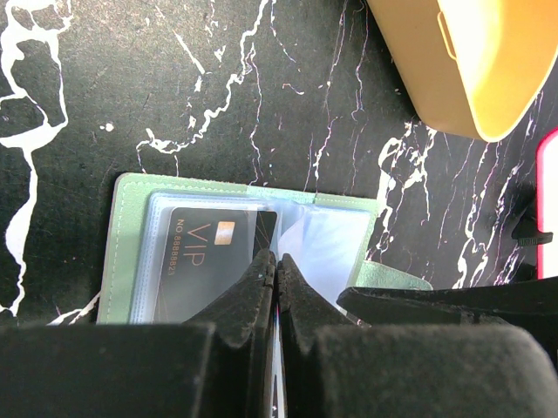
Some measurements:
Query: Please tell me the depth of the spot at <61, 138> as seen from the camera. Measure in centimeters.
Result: The distance from the camera to the spot at <61, 138> is 12.8 centimeters.
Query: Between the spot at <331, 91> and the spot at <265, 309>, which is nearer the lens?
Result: In this photo, of the spot at <265, 309> and the spot at <331, 91>, the one closer to the camera is the spot at <265, 309>.
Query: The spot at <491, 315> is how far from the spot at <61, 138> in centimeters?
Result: A straight line from the spot at <61, 138> to the spot at <491, 315> would be 17.5 centimeters long.
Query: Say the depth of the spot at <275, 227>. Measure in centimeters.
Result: The spot at <275, 227> has a depth from the camera of 19.4 centimeters.
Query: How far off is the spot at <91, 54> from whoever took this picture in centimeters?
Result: The spot at <91, 54> appears at a camera distance of 12.5 centimeters.
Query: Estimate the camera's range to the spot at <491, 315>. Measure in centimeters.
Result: The spot at <491, 315> lies at roughly 15.1 centimeters from the camera.
